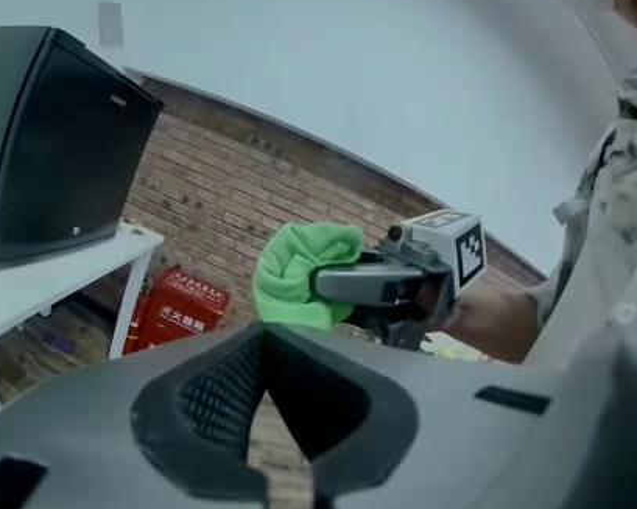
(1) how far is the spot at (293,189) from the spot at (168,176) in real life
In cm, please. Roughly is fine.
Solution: 66 centimetres.
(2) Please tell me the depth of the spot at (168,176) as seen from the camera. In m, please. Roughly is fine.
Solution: 0.99 metres.
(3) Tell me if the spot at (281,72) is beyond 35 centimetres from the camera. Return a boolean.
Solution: True
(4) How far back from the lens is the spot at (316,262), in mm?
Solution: 210 millimetres.
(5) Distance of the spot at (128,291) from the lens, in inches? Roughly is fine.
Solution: 34 inches.
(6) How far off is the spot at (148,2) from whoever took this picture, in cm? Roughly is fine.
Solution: 54 centimetres.
